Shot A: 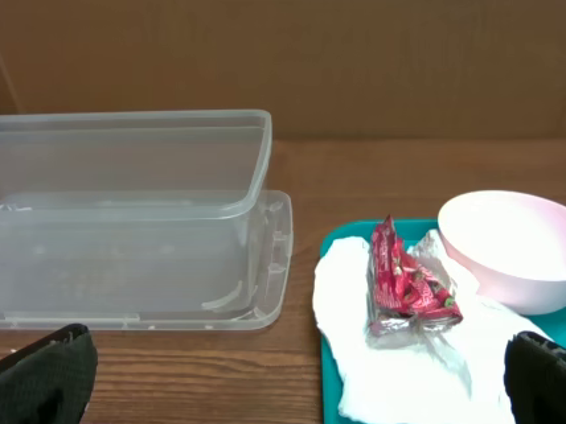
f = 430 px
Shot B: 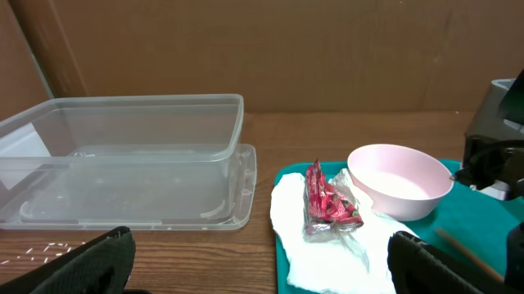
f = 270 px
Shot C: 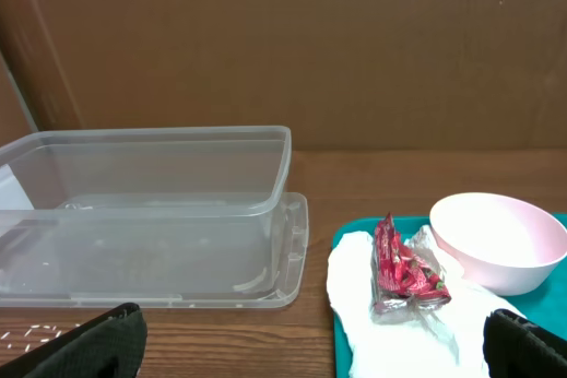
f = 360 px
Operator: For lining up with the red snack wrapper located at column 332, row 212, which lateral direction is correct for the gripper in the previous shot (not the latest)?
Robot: Right
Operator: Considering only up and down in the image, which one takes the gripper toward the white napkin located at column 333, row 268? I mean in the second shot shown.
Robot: Down
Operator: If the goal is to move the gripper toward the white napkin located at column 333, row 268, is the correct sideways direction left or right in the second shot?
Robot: Right
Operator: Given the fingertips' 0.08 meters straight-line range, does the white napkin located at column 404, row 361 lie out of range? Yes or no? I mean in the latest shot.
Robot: Yes
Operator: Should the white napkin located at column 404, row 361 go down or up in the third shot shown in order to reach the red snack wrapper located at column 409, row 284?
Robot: Up
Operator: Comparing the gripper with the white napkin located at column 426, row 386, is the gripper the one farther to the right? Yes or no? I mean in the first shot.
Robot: No
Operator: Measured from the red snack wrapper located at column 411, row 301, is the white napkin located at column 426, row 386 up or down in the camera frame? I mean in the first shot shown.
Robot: Down
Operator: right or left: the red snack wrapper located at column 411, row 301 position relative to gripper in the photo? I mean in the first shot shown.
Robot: Right
